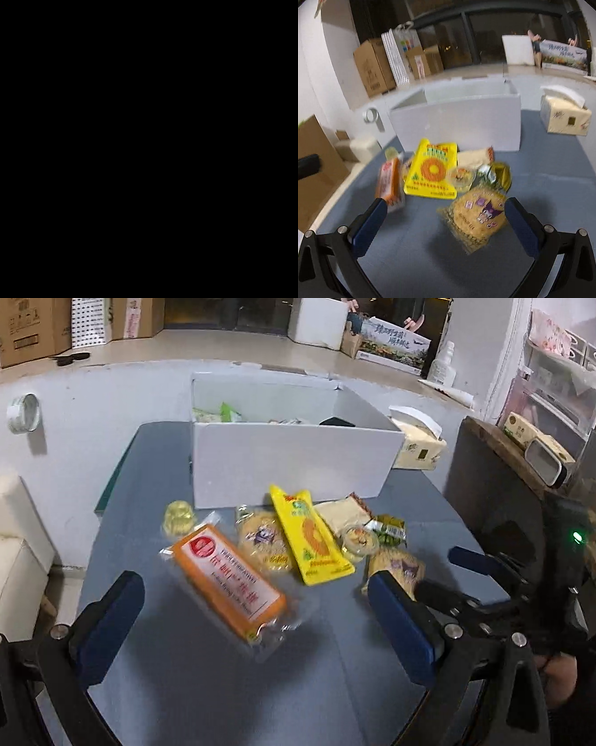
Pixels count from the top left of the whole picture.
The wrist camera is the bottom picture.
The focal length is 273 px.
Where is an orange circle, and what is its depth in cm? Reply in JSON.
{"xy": [310, 538], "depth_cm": 28.5}
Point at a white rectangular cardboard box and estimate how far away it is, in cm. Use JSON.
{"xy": [290, 462], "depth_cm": 31.9}
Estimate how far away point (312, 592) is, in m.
0.267
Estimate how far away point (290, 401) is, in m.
0.484
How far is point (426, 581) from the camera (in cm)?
15.9
